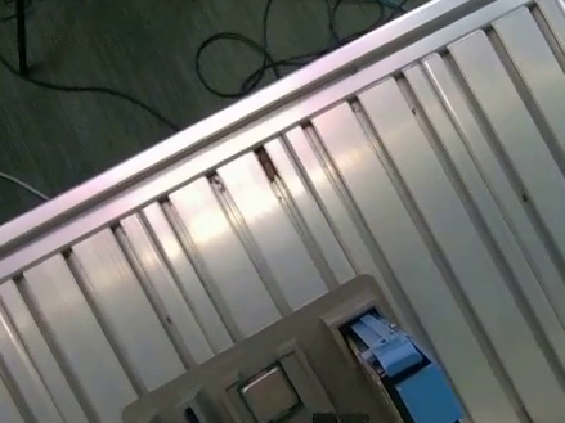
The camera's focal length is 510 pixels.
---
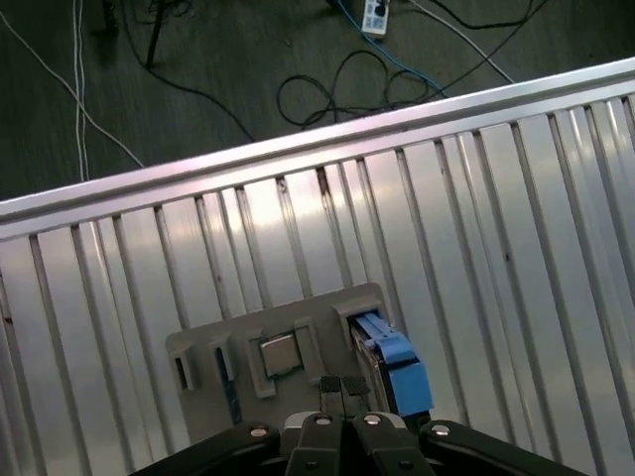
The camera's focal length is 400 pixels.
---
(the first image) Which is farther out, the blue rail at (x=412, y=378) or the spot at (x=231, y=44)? The spot at (x=231, y=44) is the farther one.
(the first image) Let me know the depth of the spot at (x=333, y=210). Approximately 38.2 cm.
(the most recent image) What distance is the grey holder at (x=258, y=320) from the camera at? Estimated at 36.7 cm.
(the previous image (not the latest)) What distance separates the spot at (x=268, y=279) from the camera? It's 37.9 cm away.
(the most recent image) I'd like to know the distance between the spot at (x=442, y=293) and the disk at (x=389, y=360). 18.9 cm or so.
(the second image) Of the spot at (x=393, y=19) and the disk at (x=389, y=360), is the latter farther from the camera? nope
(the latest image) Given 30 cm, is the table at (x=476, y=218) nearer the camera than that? nope
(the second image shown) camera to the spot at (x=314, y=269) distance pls It's roughly 37.9 cm from the lens.
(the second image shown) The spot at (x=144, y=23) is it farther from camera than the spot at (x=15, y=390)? yep
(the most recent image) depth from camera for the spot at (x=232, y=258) The spot at (x=232, y=258) sits about 37.7 cm away.
